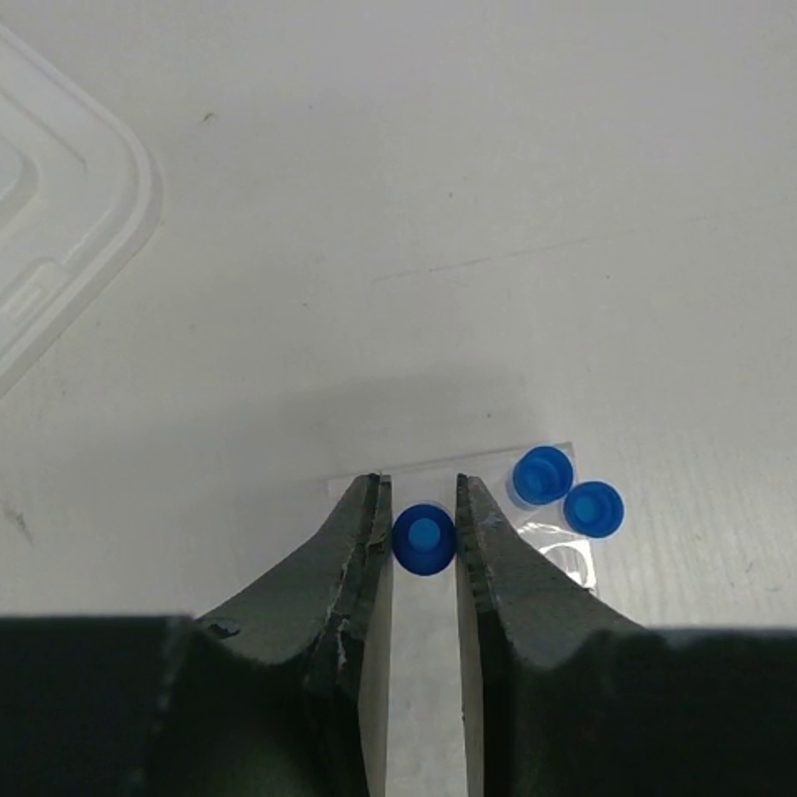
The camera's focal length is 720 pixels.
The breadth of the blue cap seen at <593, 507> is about 1.3 cm.
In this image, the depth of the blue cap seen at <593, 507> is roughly 15.9 cm.
